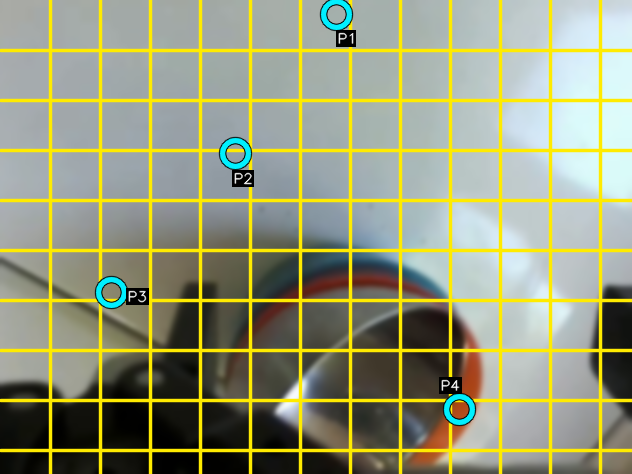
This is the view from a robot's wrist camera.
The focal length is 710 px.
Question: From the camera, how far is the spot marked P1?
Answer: 32.9 cm

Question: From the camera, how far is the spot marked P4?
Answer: 36.6 cm

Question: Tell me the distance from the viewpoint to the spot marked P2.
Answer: 34.0 cm

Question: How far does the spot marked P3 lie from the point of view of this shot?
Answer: 35.2 cm

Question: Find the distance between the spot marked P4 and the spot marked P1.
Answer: 20.5 cm

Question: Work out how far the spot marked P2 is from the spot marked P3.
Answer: 9.5 cm

